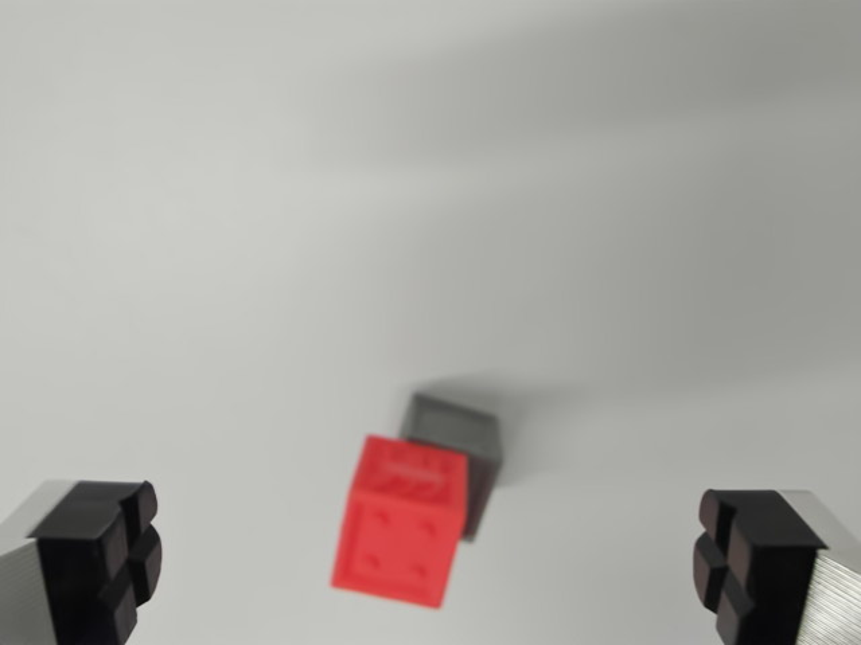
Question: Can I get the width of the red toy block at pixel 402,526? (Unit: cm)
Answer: around 5.3 centimetres

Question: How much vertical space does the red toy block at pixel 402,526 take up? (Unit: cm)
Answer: around 10.7 centimetres

